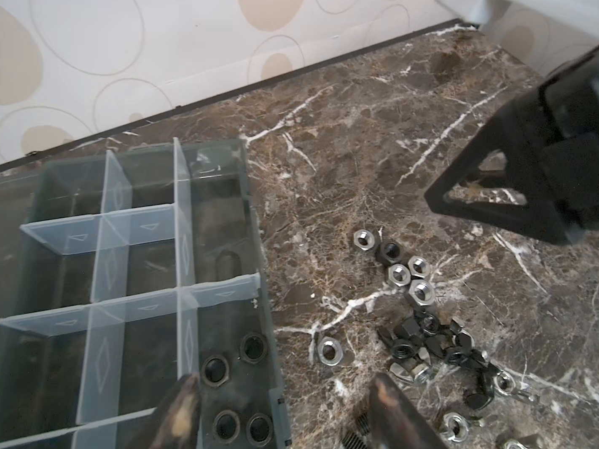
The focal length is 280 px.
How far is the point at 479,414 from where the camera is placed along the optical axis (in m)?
0.243

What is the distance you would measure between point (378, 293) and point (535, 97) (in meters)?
0.198

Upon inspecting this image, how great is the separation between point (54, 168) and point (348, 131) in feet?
1.101

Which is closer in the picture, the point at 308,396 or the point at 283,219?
the point at 308,396

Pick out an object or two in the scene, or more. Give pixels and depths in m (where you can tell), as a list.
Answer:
- box [251, 224]
- screws [357, 446]: 0.221 m
- loose nuts [398, 273]: 0.292 m

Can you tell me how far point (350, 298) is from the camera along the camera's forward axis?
0.279 metres

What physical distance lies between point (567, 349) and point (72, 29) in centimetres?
57.9

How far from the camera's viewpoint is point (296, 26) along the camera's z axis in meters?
0.429

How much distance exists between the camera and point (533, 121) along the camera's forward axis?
125 mm

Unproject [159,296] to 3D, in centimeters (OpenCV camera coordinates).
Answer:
(-10.7, 5.1, 20.9)

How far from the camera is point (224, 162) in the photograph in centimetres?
31.5

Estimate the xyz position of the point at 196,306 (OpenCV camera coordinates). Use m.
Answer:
(-0.092, 0.068, 0.244)

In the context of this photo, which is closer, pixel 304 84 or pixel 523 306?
pixel 523 306

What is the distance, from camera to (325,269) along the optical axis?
0.291 metres

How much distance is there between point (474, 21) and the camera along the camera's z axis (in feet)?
0.470

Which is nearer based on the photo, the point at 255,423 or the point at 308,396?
the point at 255,423

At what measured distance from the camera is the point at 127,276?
0.265 meters

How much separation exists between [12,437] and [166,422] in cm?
22.5
